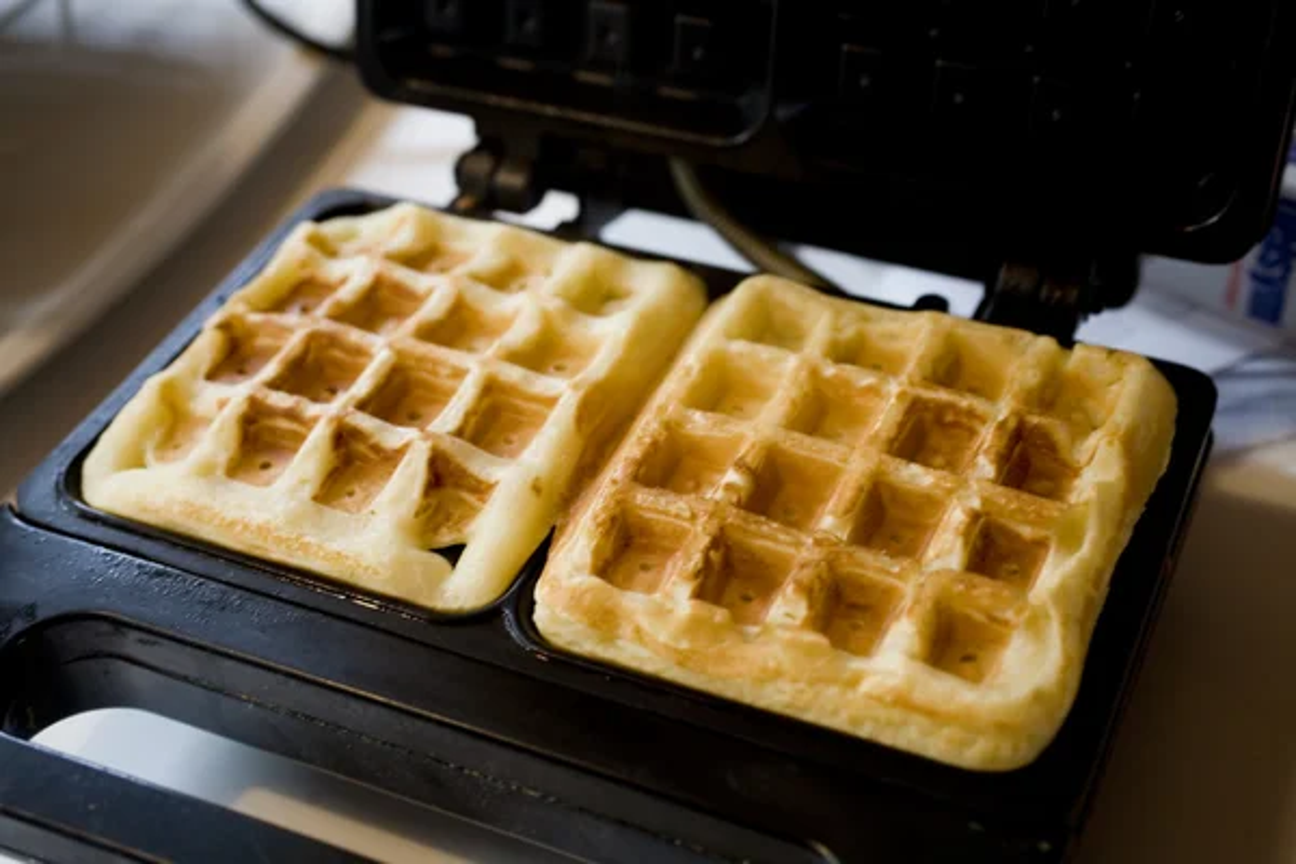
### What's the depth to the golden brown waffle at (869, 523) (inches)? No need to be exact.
18 in

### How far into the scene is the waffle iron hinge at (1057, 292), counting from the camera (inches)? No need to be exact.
20 in

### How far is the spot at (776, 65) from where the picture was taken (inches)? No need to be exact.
20 in

